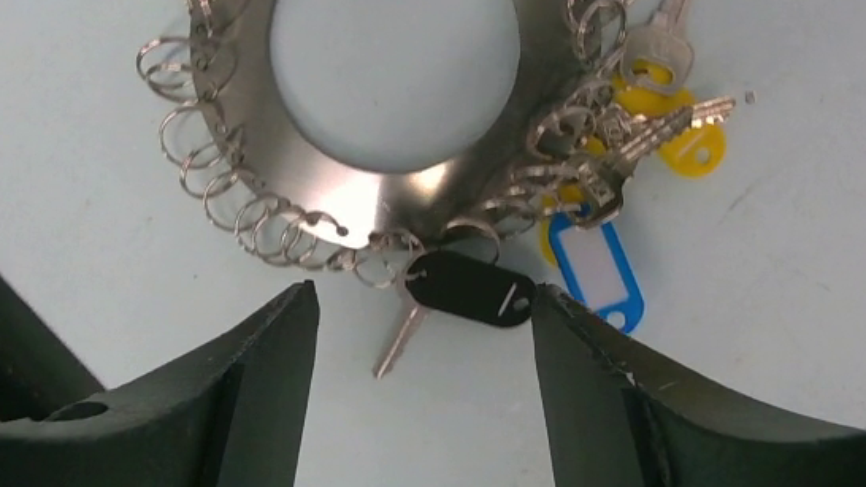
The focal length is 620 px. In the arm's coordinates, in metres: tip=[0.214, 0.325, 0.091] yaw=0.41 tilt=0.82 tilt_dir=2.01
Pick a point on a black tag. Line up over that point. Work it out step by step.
Black tag: at (451, 283)
Going straight down, the gripper lands at: (433, 261)
Error right in the image ~ 0.006 m
Error up in the image ~ -0.008 m
Image right, in the arm's axes = (cos(yaw), sin(yaw)) = (cos(0.41), sin(0.41)) = (0.917, 0.399)
Image up, in the arm's axes = (-sin(yaw), cos(yaw)) = (-0.399, 0.917)
Move = error right * image right + error up * image up = 0.006 * (0.917, 0.399) + (-0.008) * (-0.399, 0.917) = (0.009, -0.005) m
Goal = tip + move = (0.214, 0.325) + (0.009, -0.005) = (0.223, 0.320) m
Length of the move = sqrt(0.009**2 + (-0.005)**2) = 0.010 m
Lined up already (within 0.02 m)? 0.010 < 0.02, so yes
